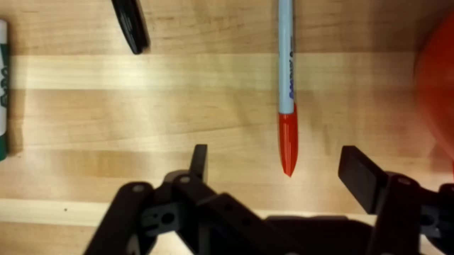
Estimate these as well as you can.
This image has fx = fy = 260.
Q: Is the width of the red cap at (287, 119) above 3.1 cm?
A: No.
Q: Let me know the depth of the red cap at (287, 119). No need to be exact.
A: 19 cm.
